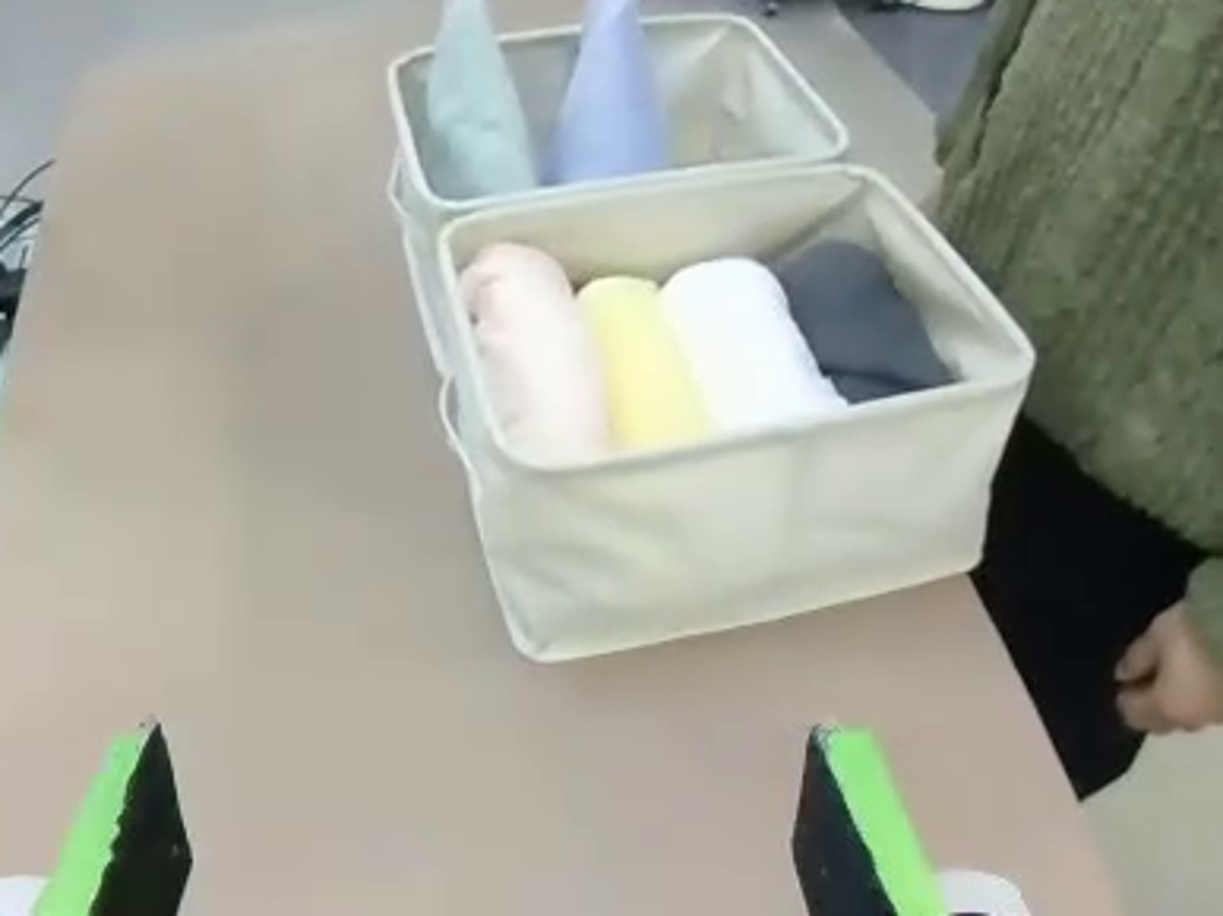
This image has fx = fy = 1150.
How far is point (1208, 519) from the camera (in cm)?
54.4
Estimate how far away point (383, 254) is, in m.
0.87
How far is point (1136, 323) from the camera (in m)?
0.55
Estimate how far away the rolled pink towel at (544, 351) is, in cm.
65.6
